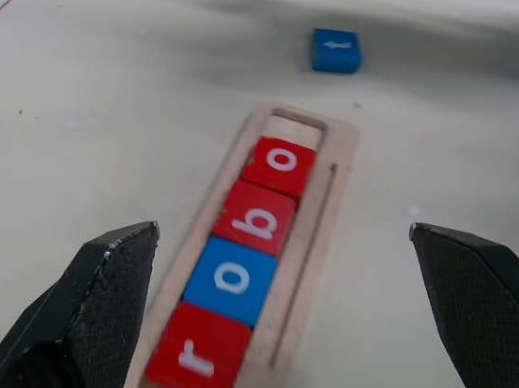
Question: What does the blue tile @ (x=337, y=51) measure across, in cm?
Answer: 3.2cm

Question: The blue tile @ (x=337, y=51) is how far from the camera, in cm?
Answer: 23.1cm

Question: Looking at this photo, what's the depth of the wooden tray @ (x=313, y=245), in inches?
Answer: 6.6in

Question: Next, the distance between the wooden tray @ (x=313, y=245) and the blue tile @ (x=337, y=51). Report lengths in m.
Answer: 0.134m

